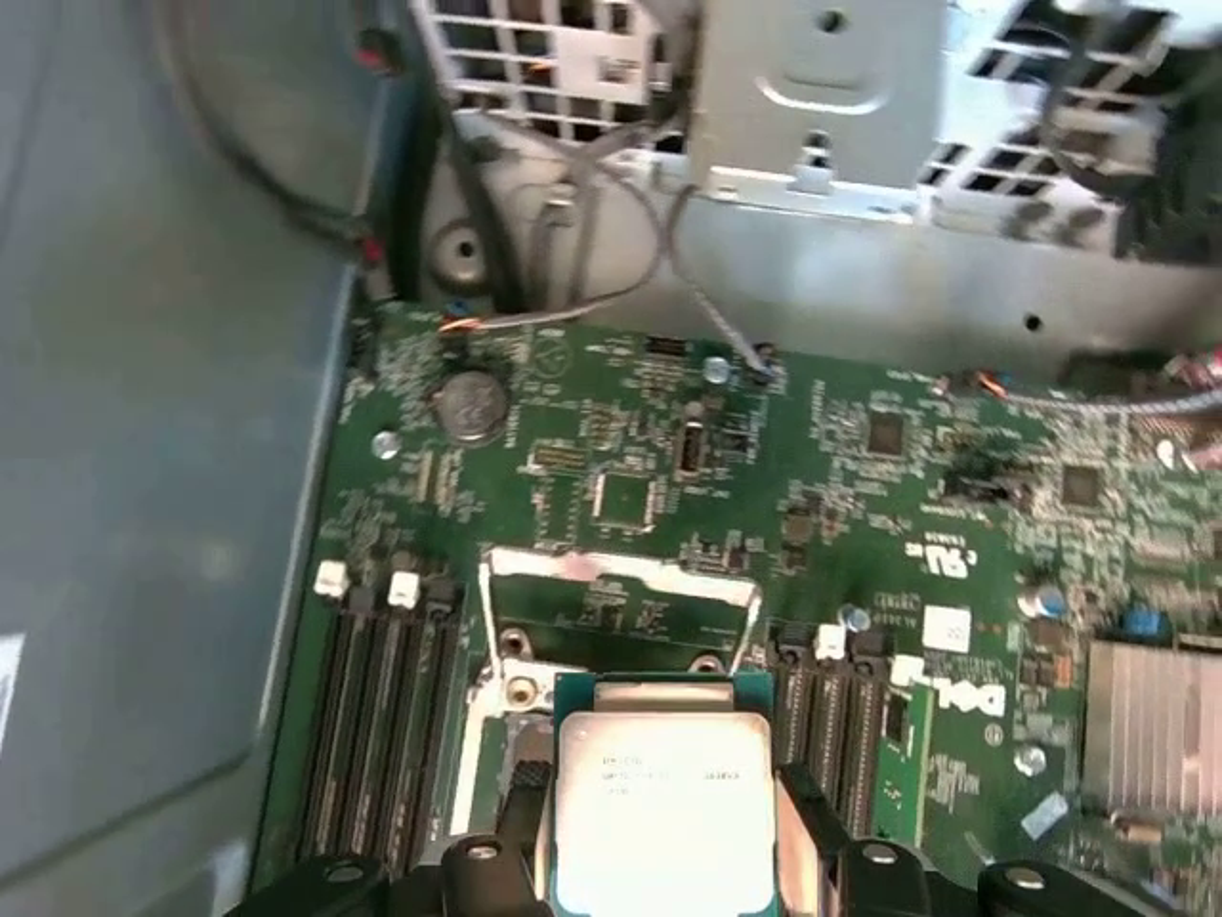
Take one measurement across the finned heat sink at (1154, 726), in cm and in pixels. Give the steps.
Real span ≈ 4.5 cm
Endpoints: (1150, 816), (1158, 648)
Span in the image = sqrt((1158 - 1150)^2 + (816 - 648)^2) = 168 px
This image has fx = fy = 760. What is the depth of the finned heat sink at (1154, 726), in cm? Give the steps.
Depth = focal length * real span / span in the image = 760 * 4.5 / 168 = 20.4 cm
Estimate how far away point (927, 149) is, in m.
0.148
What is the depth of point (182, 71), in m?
0.131
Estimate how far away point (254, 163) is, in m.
0.153
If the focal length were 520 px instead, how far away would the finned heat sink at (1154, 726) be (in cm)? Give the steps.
Depth = focal length * real span / span in the image = 520 * 4.5 / 168 = 13.9 cm
